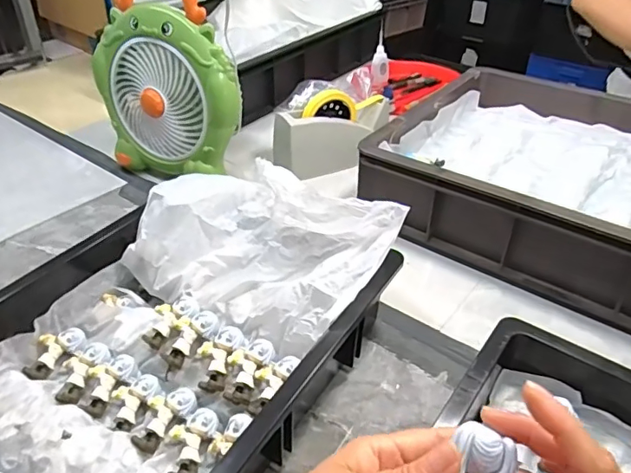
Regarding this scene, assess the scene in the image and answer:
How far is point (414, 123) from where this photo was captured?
72.3 cm

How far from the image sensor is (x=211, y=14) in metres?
1.182

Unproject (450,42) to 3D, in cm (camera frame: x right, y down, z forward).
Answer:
(54.2, -78.2, 205.7)

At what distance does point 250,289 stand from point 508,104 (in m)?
0.564

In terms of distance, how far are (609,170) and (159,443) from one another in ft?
2.073

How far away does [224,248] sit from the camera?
557 millimetres

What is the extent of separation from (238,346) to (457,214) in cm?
31.7

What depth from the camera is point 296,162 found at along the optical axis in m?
0.759

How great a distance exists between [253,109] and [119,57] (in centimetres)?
26.9

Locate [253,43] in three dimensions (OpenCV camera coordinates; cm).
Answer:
(-12.7, -39.4, 104.5)

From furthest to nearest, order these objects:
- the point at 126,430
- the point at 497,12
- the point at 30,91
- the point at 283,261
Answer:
the point at 497,12 → the point at 30,91 → the point at 283,261 → the point at 126,430

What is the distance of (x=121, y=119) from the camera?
0.751 m

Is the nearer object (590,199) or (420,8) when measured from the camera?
(590,199)

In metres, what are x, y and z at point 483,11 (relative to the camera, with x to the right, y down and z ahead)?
(0.631, -0.846, 1.923)

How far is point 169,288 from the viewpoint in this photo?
0.530 m

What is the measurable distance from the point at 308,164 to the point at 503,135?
296mm

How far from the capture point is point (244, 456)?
34.7 cm

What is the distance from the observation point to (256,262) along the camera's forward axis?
521 millimetres

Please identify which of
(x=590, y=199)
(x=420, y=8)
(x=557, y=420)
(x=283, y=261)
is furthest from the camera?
(x=420, y=8)

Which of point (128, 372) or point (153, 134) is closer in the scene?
point (128, 372)

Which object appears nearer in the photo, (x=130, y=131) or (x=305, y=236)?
(x=305, y=236)

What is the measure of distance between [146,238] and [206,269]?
0.072 m

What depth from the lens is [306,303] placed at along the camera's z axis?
461 millimetres
